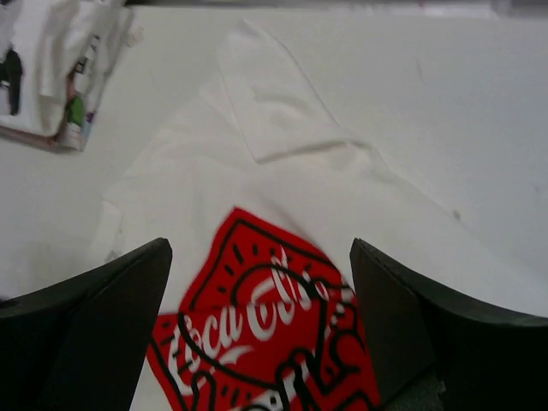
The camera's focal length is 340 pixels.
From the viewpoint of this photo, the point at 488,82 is 33.3 centimeters away.
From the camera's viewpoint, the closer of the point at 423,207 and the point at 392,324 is the point at 392,324.
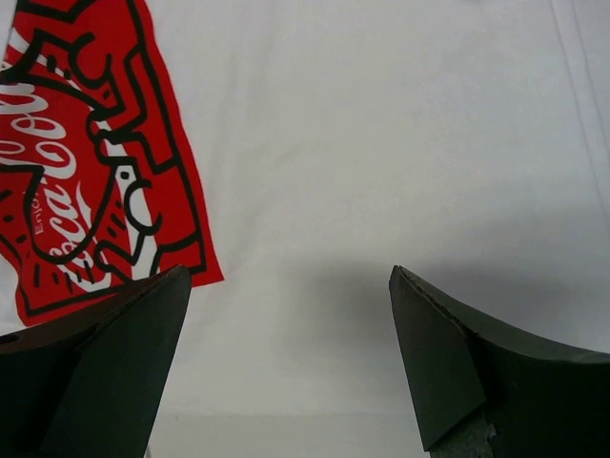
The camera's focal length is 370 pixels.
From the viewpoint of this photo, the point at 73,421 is 7.7 centimeters away.
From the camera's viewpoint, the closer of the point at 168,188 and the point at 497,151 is the point at 497,151.
